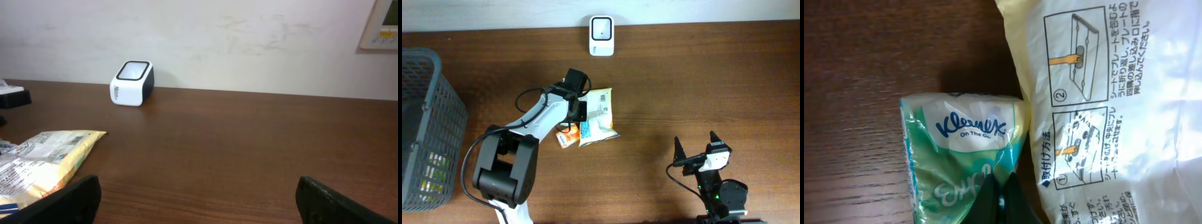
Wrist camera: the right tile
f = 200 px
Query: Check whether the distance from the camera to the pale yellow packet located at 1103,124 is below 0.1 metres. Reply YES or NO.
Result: YES
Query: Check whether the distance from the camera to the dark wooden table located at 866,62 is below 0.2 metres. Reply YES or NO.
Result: YES
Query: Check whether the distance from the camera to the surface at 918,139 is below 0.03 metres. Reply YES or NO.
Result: NO
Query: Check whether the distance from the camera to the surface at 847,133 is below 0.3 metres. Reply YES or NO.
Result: YES
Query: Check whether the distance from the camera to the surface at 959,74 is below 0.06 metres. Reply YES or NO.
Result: NO
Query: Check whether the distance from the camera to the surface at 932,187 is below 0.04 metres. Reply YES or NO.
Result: NO
